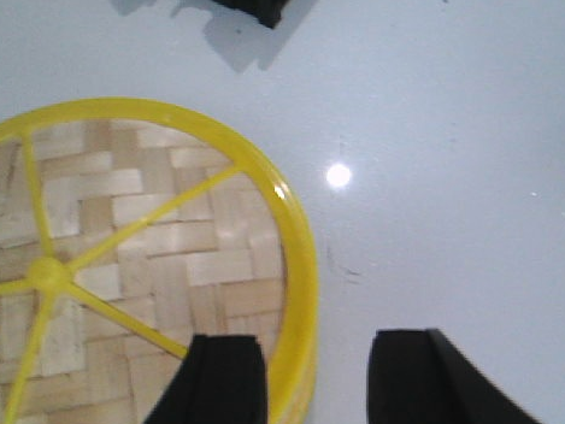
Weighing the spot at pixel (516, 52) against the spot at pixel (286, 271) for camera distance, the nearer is the spot at pixel (286, 271).
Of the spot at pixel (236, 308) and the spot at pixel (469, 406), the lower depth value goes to the spot at pixel (469, 406).
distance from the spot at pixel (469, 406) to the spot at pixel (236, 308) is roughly 183 millimetres
